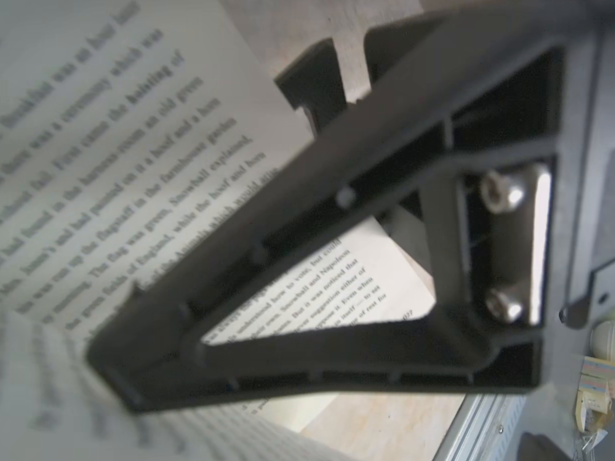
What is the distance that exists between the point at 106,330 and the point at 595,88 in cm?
8.1

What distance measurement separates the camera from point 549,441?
7.5 centimetres

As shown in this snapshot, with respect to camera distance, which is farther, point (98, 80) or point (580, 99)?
point (98, 80)

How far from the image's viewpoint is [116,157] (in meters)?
0.108

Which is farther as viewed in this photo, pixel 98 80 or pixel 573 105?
pixel 98 80

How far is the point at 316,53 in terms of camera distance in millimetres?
102

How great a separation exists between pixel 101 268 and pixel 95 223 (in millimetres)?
13

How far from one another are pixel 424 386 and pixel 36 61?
0.401 ft

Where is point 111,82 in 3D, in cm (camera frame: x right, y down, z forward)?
(-5.3, -3.8, 10.5)

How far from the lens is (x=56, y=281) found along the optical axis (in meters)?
0.110

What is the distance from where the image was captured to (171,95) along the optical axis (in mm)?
108

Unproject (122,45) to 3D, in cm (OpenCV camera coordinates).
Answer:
(-4.9, -4.8, 10.5)

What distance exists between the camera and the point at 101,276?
11.2cm

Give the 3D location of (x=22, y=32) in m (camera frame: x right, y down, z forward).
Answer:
(-0.070, -0.047, 0.101)

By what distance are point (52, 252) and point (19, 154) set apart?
25 millimetres

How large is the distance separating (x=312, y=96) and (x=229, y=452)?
3.79 inches

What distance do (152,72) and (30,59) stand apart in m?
0.027

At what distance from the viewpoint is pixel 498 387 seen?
0.199 ft

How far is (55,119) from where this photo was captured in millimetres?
104

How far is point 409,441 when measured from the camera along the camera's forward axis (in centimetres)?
26.6
